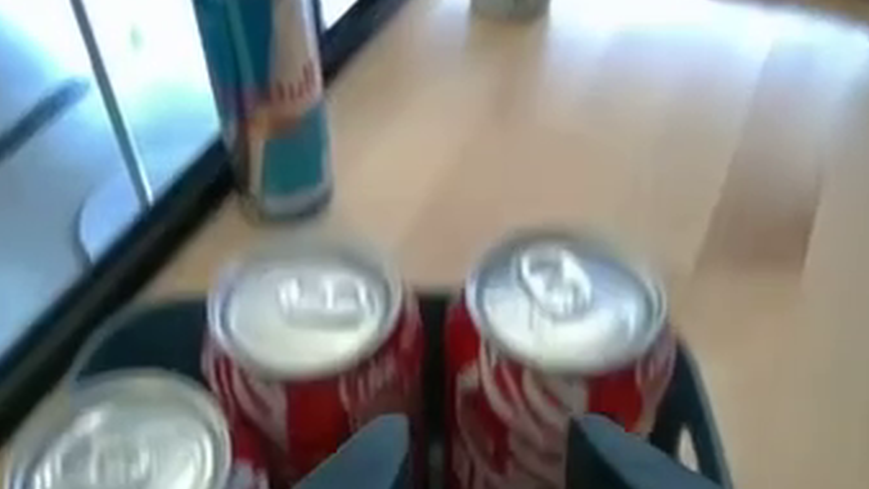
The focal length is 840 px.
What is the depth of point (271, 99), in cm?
38.3
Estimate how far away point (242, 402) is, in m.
0.222
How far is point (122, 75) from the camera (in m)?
2.051
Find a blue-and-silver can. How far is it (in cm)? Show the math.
Position in the image: (263, 45)
Edges: (211, 91), (318, 65)
Apparent span = √((318 − 211)² + (91 − 65)²) = 110 px
Physical span ≈ 5.1 cm
Distance from the camera = focal length × physical span / apparent span = 840 × 5.1 / 110 = 38.9 cm
